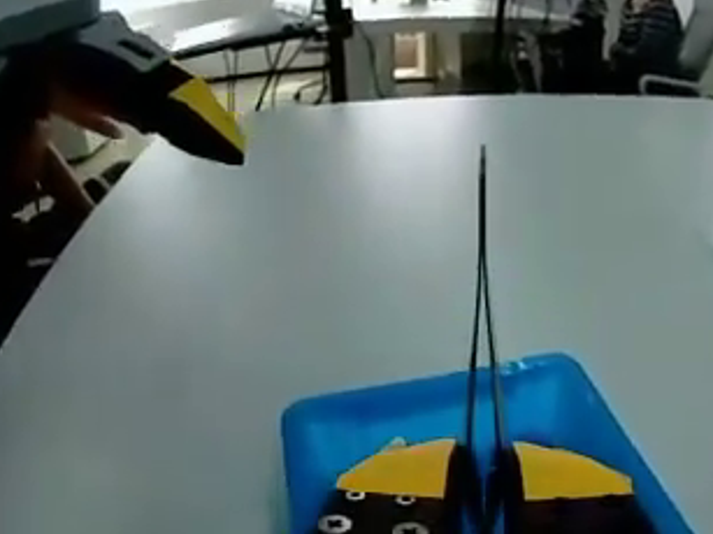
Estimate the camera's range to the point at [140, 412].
The picture puts the point at [140, 412] at a depth of 25.6 centimetres.

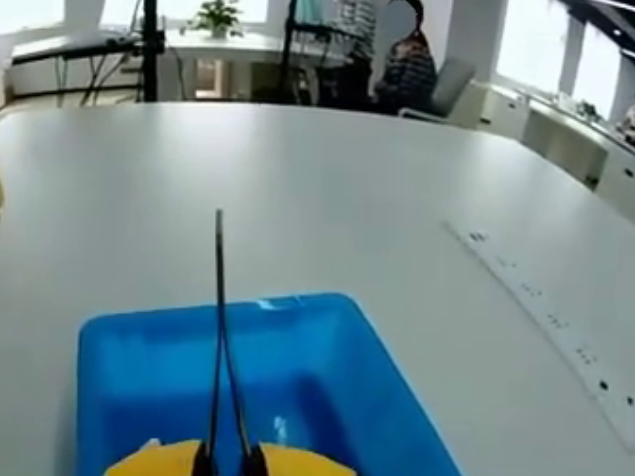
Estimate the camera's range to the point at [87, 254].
The picture puts the point at [87, 254] at a depth of 25.4 centimetres.

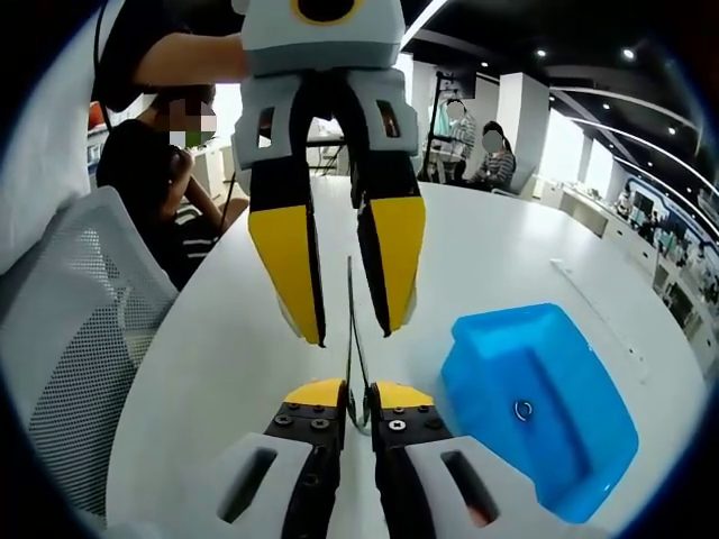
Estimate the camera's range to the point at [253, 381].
The picture puts the point at [253, 381] at a depth of 14.9 centimetres.

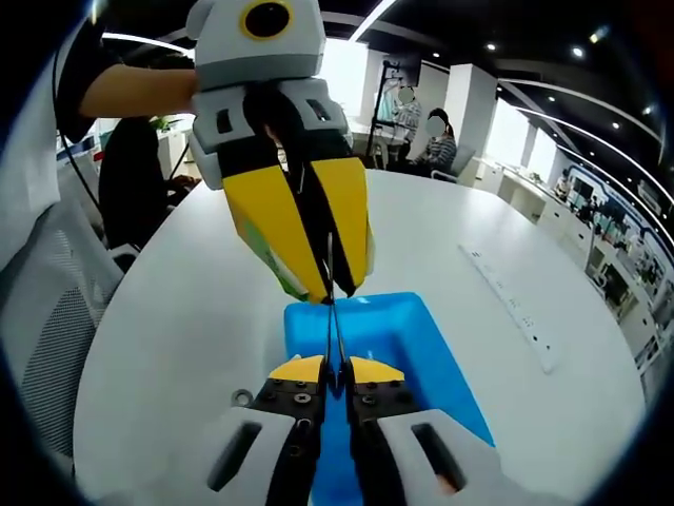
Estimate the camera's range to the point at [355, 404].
The picture puts the point at [355, 404] at a depth of 6.6 centimetres.

